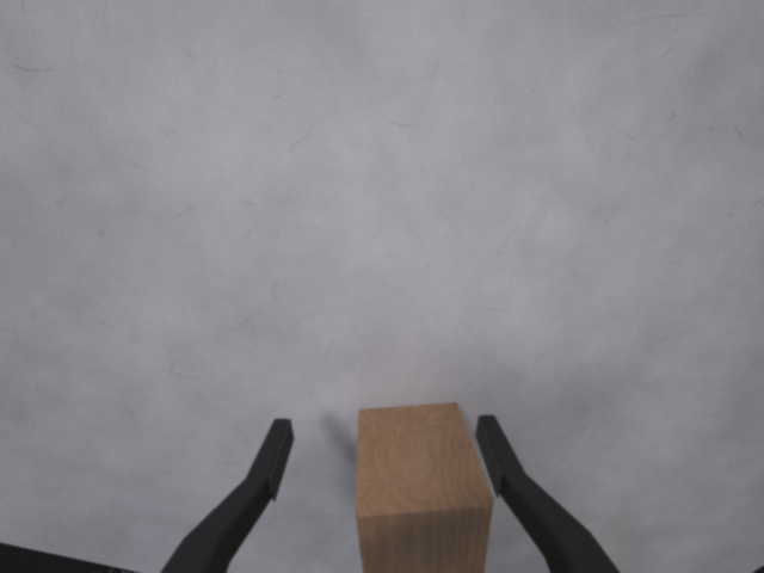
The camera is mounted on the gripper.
[request] Is the block at pixel (x=420, y=492) found on the right side of the jaws from the camera's view?
A) Yes
B) No
[reply] A) Yes
[request] The spot at (x=741, y=419), relative to the gripper: left side or right side?
A) right
B) left
[reply] A) right
[request] In tool terms, how much left/right and up/down until the tool tip points at the spot at (x=394, y=162)?
A) right 0 inches, then up 4 inches
B) right 0 inches, then down 4 inches
[reply] A) right 0 inches, then up 4 inches
[request] Please report the up or down distance, in the wrist camera image, between the gripper's pointing line and the spot at (x=592, y=122).
A) up 5 inches
B) down 5 inches
[reply] A) up 5 inches
[request] The spot at (x=592, y=122) sits on which side of the fingers, left or right?
A) right
B) left
[reply] A) right
